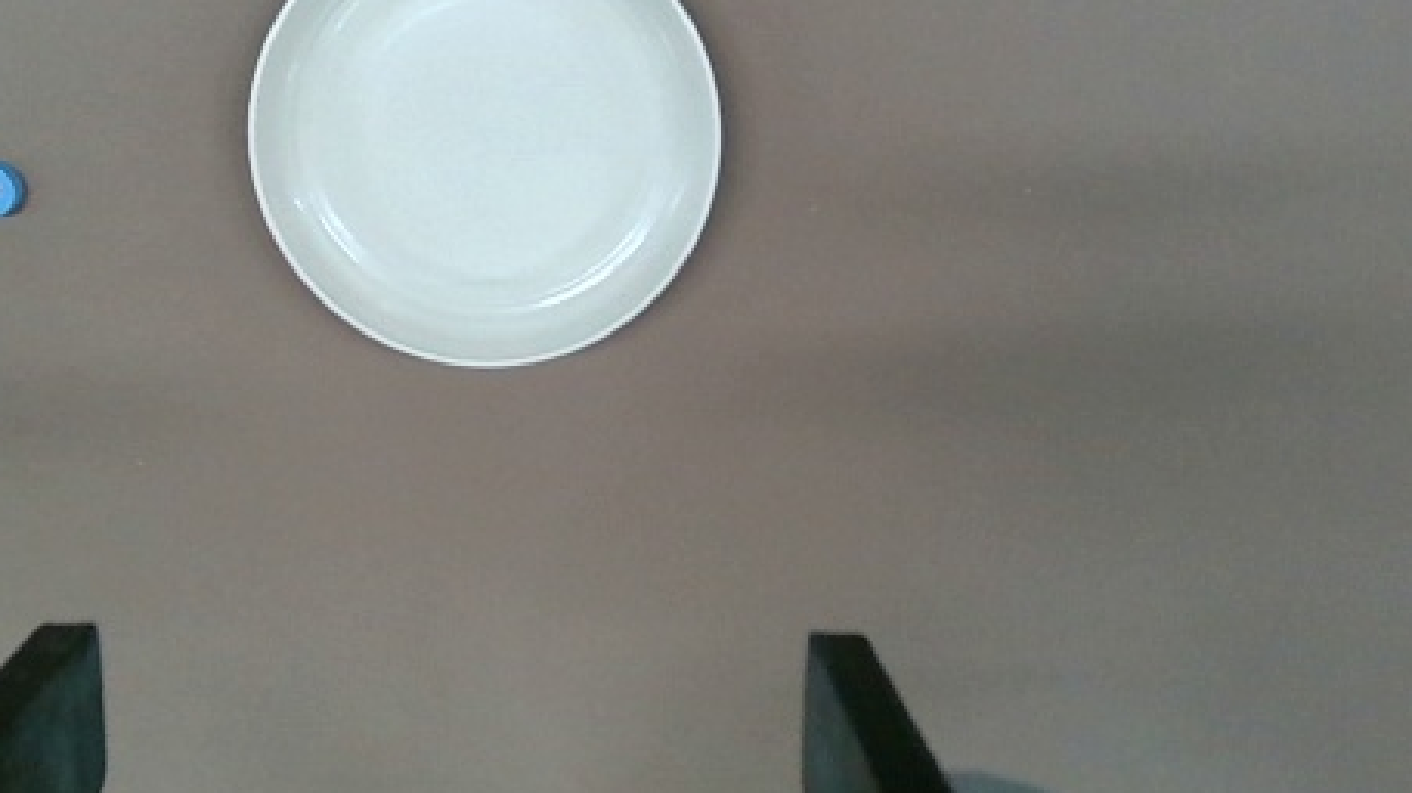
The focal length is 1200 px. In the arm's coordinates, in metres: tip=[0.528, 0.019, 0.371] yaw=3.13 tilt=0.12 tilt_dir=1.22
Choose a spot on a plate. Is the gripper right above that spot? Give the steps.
Plate: pixel (484, 116)
Where the gripper would land: (543, 165)
Error right in the image ≈ -0.025 m
Error up in the image ≈ 0.022 m
Image right, in the arm's axes = (cos(yaw), sin(yaw)) = (cos(3.13), sin(3.13)) = (-1.000, 0.012)
Image up, in the arm's axes = (-sin(yaw), cos(yaw)) = (-0.012, -1.000)
Move = error right × image right + error up × image up = -0.025 × (-1.000, 0.012) + 0.022 × (-0.012, -1.000) = (0.025, -0.022) m
Target = tip + move = (0.528, 0.019) + (0.025, -0.022) = (0.553, -0.003) m
Distance to move = √(0.025² + (-0.022)²) = 0.033 m
Lined up (within 0.02 m)? 0.033 ≥ 0.02, so no
